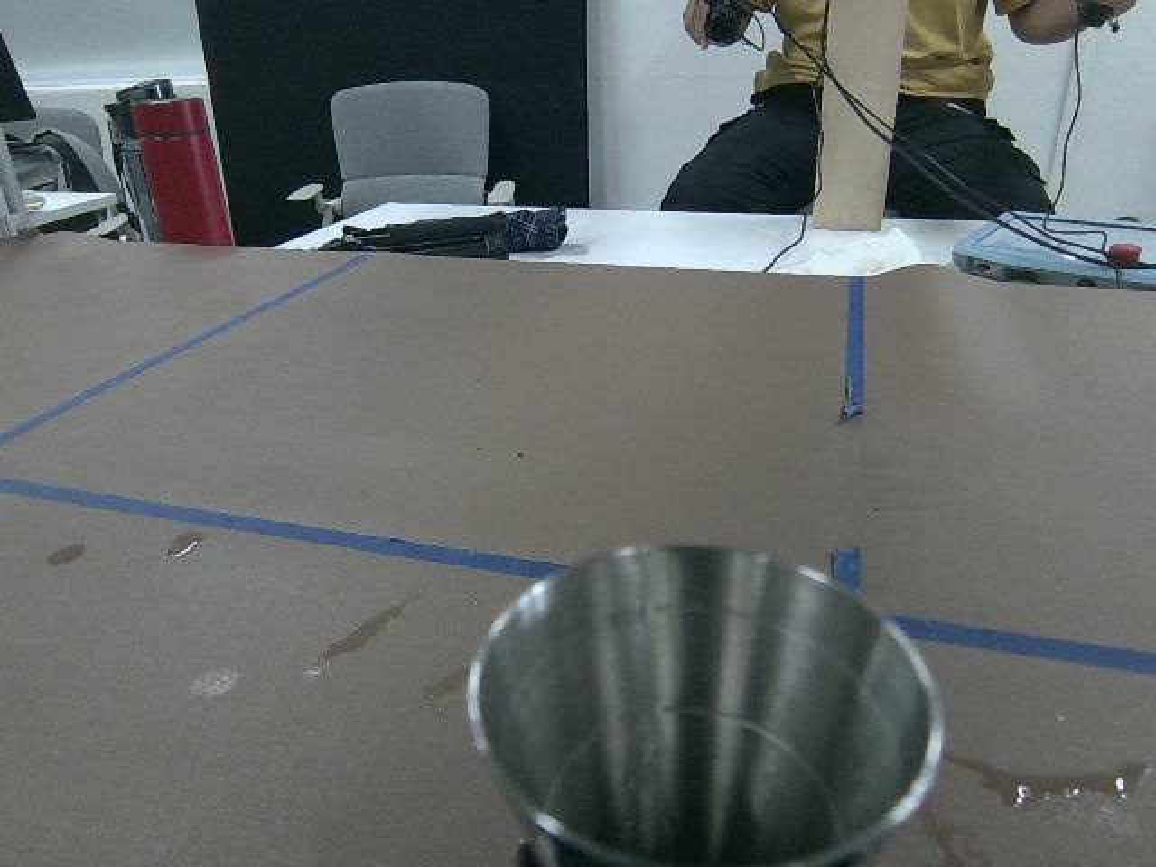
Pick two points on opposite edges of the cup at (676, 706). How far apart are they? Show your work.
Physical size ≈ 6.3 cm
Endpoints: (468, 706), (940, 706)
Size in pixels = 940 - 468 = 472 px
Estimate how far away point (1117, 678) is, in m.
0.247
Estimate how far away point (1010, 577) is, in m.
0.292
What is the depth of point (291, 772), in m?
0.226
